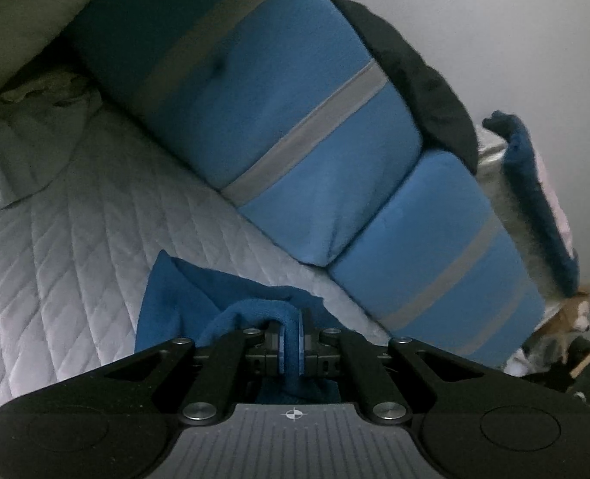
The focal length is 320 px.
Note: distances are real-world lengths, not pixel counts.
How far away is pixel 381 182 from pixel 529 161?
13.72 inches

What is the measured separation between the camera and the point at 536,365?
2.167 ft

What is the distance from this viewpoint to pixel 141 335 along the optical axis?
25.5 centimetres

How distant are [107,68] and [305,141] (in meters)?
0.30

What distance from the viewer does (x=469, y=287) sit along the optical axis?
1.879 ft

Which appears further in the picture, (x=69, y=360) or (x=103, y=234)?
(x=103, y=234)

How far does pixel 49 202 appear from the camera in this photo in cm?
25.2

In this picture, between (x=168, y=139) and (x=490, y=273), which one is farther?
(x=490, y=273)

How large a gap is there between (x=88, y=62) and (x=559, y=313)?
1.45 meters

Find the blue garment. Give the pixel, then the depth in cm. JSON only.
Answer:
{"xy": [176, 296], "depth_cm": 29.2}

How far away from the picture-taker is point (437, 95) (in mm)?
516

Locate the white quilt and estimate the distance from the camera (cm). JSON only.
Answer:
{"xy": [38, 257], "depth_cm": 21.8}

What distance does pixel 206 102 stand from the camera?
383mm

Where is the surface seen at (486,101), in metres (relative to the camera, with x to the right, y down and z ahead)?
(0.502, -0.362, 0.671)

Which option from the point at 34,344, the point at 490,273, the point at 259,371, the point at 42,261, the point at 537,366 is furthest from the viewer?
the point at 537,366

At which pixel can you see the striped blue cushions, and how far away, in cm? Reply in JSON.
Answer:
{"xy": [280, 127], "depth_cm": 41.4}

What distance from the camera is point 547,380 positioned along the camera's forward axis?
0.64m

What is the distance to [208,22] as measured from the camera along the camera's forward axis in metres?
0.33

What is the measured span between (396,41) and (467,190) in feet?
0.96

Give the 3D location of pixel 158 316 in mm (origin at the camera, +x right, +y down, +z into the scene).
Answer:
(-125, 71, 270)
